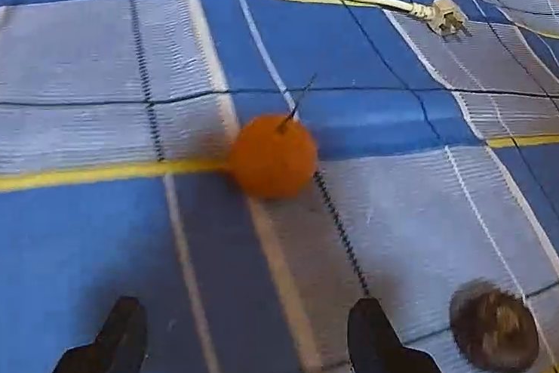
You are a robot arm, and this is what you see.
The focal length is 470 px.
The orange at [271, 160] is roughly 4.1 cm across.
